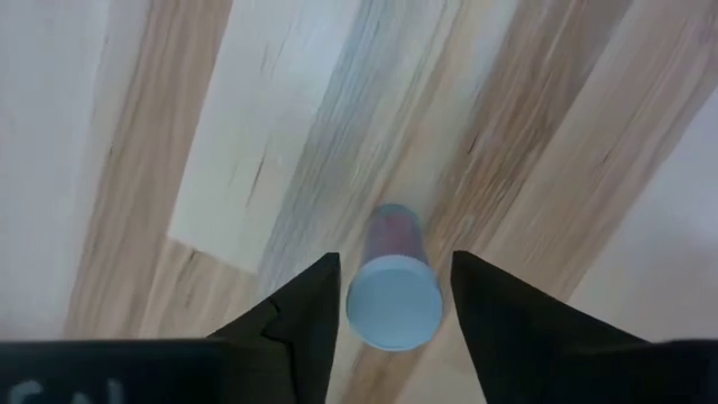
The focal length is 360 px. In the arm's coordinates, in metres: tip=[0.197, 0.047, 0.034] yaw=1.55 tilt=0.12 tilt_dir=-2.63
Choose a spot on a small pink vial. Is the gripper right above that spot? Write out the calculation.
Small pink vial: at (393, 282)
Where the gripper would land: (396, 269)
Error right in the image ≈ -0.002 m
Error up in the image ≈ 0.003 m
Image right, in the arm's axes = (cos(yaw), sin(yaw)) = (cos(1.55), sin(1.55)) = (0.021, 1.000)
Image up, in the arm's axes = (-sin(yaw), cos(yaw)) = (-1.000, 0.021)
Move = error right × image right + error up × image up = -0.002 × (0.021, 1.000) + 0.003 × (-1.000, 0.021) = (-0.003, -0.002) m
Goal = tip + move = (0.197, 0.047) + (-0.003, -0.002) = (0.194, 0.045) m
Distance to move = √((-0.003)² + (-0.002)²) = 0.004 m
Lined up (within 0.02 m)? 0.004 < 0.02, so yes
